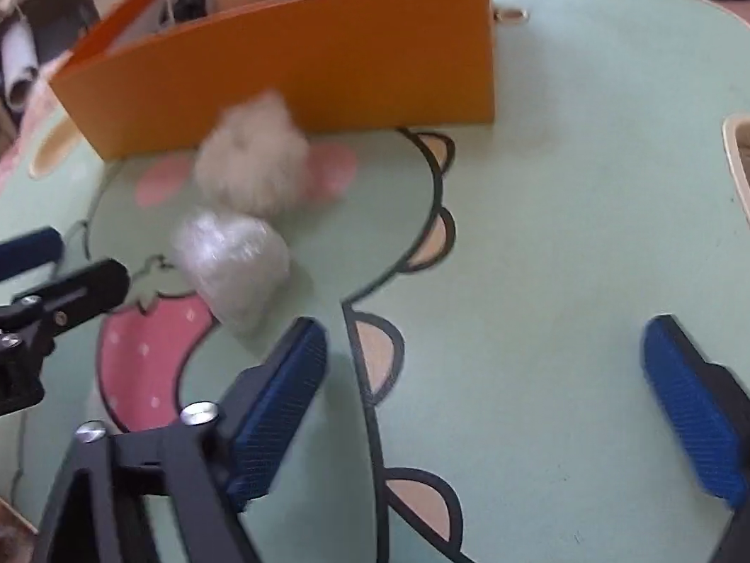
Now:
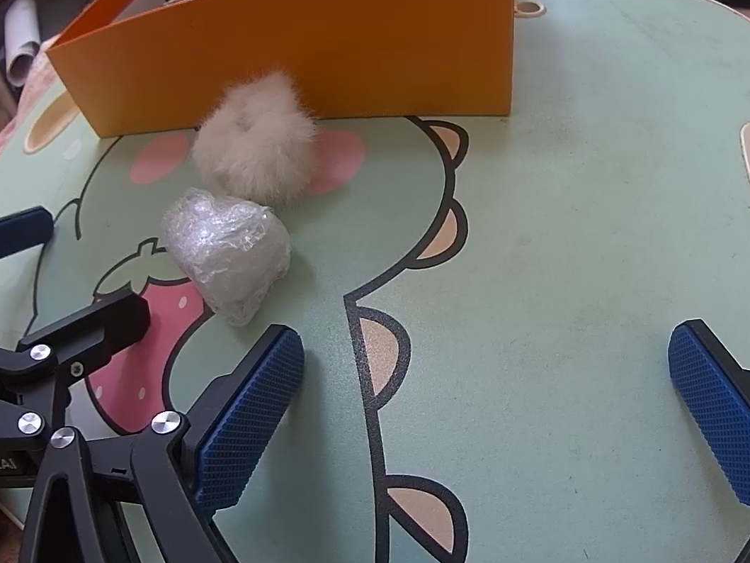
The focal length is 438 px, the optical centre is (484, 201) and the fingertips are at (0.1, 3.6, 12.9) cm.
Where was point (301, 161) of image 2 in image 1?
[296, 176]
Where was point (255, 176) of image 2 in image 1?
[254, 192]
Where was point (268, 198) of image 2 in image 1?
[267, 212]
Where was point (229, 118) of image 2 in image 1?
[226, 139]
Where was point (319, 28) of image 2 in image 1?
[305, 52]
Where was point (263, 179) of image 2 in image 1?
[262, 194]
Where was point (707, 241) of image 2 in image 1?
[688, 235]
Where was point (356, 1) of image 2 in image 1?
[342, 21]
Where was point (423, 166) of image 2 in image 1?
[412, 176]
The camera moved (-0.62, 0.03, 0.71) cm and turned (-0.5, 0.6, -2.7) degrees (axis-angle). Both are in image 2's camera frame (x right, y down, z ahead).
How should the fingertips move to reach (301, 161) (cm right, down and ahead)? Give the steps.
In image 1: (296, 176)
Lens distortion: small
Without the rotation = (296, 176) rotated by (0.5, -0.6, 2.7) degrees = (292, 163)
Parallax in x = 292 - 301 = -9 px, too small to triangulate
Depth ≈ 13.3 cm
Right of the camera ≈ -6.0 cm
Down from the camera ≈ -1.3 cm
From the fingertips = (right, down, depth) - fingertips = (-6.0, -1.3, 13.3) - (0.1, 3.6, 12.9) = (-6.1, -4.9, 0.4) cm
If I closed now, would that point be between the fingertips? no
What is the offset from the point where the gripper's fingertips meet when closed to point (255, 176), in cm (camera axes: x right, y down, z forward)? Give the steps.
In image 1: (254, 192)
Lens distortion: too large to triangulate
Depth ≈ 12.3 cm
Right of the camera ≈ -7.1 cm
Down from the camera ≈ -0.8 cm
From the fingertips = (right, down, depth) - fingertips = (-7.1, -0.8, 12.3) - (0.1, 3.6, 12.9) = (-7.2, -4.4, -0.6) cm
If I closed now, would that point be between the fingertips? no
